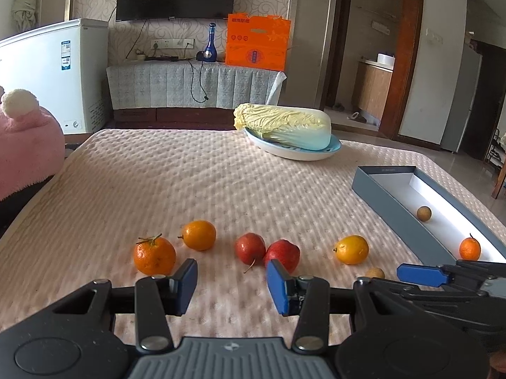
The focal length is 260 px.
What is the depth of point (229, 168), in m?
0.42
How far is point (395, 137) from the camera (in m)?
2.37
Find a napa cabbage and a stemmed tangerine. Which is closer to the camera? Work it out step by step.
Napa cabbage: at (286, 126), depth ~ 47.5 cm
Stemmed tangerine: at (155, 256), depth ~ 21.7 cm
Comparison: 21.7 < 47.5
Answer: stemmed tangerine
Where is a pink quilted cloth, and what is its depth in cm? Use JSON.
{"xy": [198, 180], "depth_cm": 37.9}
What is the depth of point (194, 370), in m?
0.05
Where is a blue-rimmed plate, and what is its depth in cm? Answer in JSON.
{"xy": [304, 154], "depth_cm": 43.9}
